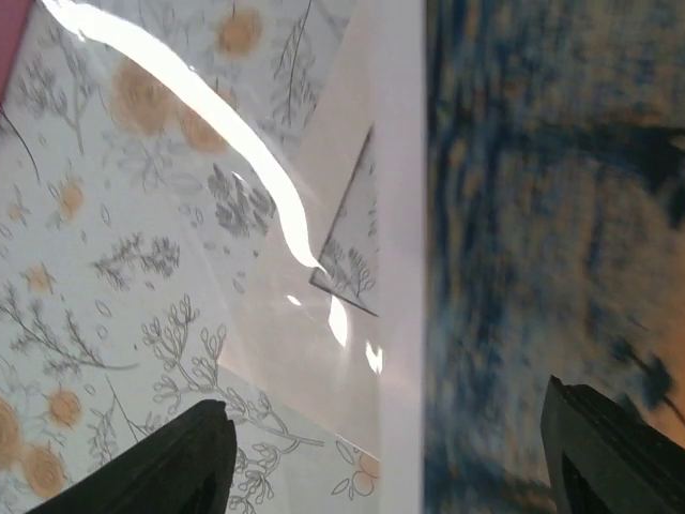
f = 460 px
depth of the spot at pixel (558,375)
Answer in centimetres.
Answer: The camera is 14.9 cm from the spot at pixel (558,375).
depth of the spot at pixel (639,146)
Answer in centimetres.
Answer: The camera is 13.7 cm from the spot at pixel (639,146).
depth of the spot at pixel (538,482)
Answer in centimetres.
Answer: The camera is 15.4 cm from the spot at pixel (538,482).
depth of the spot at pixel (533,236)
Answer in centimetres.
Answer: The camera is 15.2 cm from the spot at pixel (533,236).
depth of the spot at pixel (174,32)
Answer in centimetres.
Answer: The camera is 21.2 cm from the spot at pixel (174,32).
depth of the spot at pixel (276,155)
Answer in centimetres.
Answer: The camera is 19.3 cm from the spot at pixel (276,155).
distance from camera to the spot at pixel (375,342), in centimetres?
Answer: I'd say 17.7 cm.
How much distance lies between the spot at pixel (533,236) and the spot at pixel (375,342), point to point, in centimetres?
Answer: approx 7.1 cm
